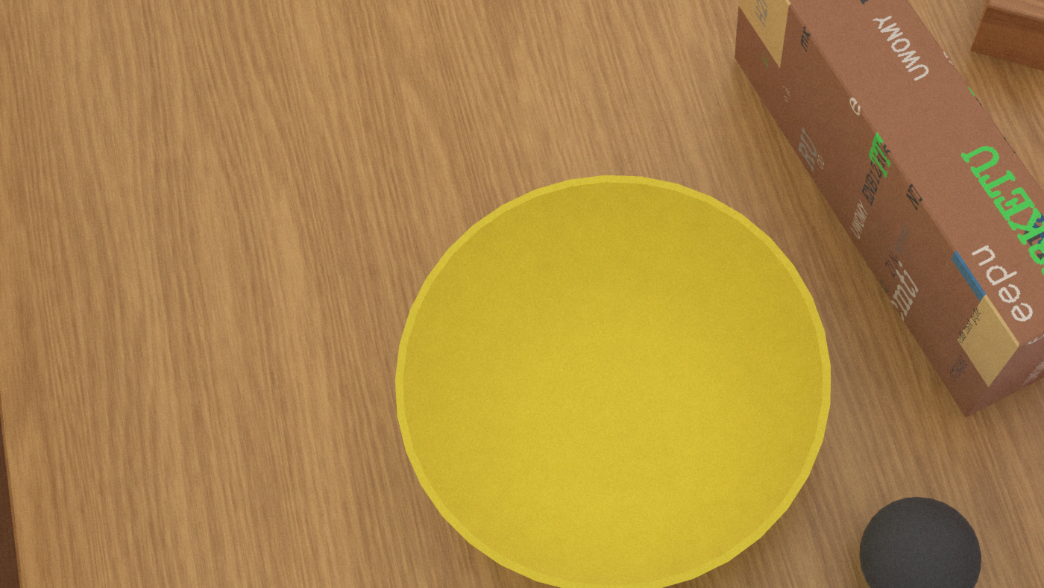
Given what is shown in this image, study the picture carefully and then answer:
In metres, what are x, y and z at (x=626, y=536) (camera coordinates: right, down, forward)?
(0.040, 0.092, 0.531)

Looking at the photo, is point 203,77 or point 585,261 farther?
point 203,77

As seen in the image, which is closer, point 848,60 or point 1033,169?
point 848,60

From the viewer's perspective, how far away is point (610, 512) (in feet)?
1.783

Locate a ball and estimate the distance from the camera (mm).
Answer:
[919,547], 491 mm

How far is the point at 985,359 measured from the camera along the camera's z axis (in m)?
0.496

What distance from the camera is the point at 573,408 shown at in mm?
561

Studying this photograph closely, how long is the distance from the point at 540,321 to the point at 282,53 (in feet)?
0.588

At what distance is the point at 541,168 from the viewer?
1.978ft

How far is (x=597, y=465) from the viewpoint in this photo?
55.2cm

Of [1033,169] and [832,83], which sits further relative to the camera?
[1033,169]

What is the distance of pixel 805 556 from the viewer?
535mm

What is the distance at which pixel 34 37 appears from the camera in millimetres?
653

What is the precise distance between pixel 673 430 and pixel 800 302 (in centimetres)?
7.3

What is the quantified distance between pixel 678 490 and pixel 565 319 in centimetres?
8.4

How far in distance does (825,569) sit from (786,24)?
20.7cm

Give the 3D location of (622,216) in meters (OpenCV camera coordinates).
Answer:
(0.040, -0.031, 0.557)

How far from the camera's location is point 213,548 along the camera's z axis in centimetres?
56.0
